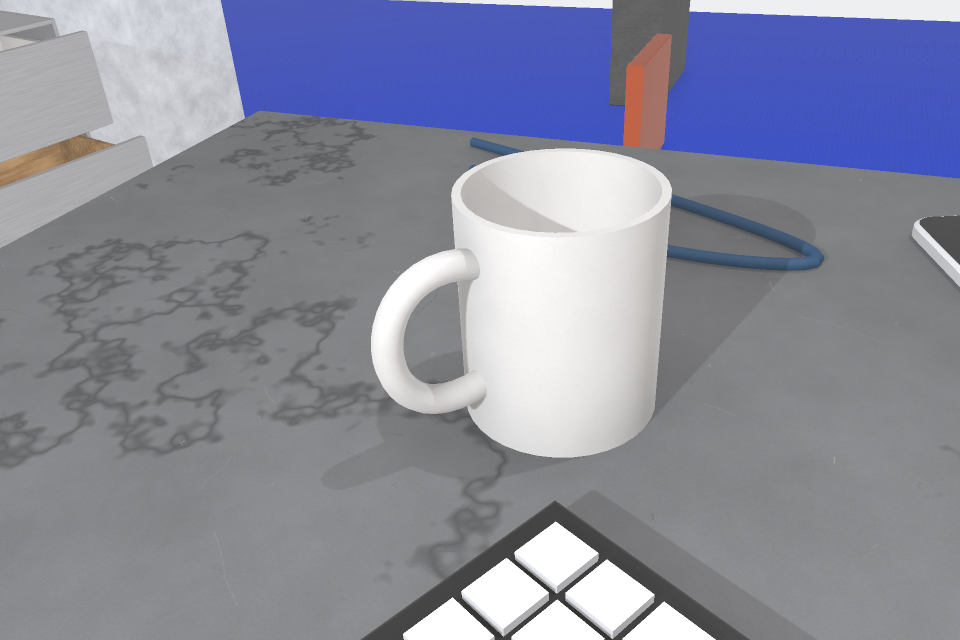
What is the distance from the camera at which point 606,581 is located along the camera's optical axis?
0.216 meters

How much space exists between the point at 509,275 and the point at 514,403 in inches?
1.91

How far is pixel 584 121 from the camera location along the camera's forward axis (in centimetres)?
311.9

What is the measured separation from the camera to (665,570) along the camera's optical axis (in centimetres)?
23.9

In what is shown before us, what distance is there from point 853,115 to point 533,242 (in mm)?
3181

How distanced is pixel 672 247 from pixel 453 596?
22.8cm

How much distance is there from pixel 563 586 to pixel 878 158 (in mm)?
2831

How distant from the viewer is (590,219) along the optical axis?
305mm

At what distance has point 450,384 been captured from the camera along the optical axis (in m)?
0.278

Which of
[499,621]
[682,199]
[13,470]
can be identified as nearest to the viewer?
[499,621]

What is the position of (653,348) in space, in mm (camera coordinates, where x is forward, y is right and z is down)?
(278, 58, 10)

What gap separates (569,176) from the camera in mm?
299

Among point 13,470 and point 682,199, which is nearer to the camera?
point 13,470

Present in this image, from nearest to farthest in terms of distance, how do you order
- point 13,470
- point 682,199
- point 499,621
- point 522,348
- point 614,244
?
point 499,621 → point 614,244 → point 522,348 → point 13,470 → point 682,199

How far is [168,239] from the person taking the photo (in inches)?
17.40

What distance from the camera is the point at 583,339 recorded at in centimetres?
25.7

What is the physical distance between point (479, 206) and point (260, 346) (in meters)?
0.121

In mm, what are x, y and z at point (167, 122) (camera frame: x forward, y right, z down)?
(2199, -828, -523)

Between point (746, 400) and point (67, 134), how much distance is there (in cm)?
128.2

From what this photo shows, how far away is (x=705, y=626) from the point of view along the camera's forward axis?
0.206 m

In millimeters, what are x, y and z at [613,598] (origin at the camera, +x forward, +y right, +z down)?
(211, 34, 71)

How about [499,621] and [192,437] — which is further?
[192,437]

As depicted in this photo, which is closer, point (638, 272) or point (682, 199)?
point (638, 272)
